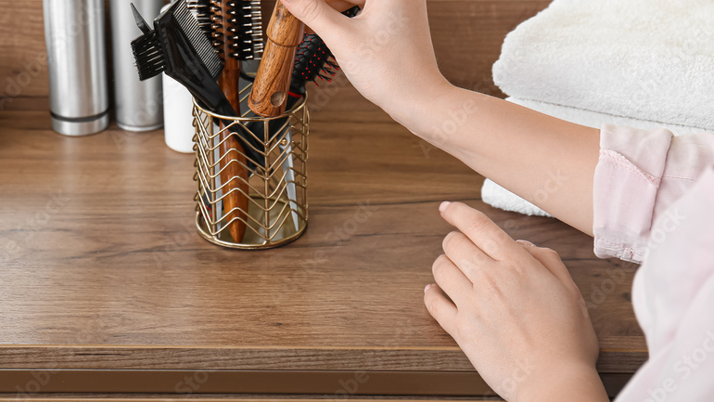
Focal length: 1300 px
### Do you think point (552, 179) or point (4, 149) is closer to the camera?
Should be point (552, 179).

### Which one's further back, the silver spray bottle at (74, 23) or the pink sleeve cuff at (627, 189)?
Looks like the silver spray bottle.

### Give me the depth of point (92, 82). Report lengths in mm.
I'd estimate 1118 mm.

### How far does the camera sit from point (618, 112) in mm?
Looks like 998 mm.

### How far off is the silver spray bottle at (74, 23) from the pink sleeve cuff at (627, 189) in mm?
Close to 466 mm.

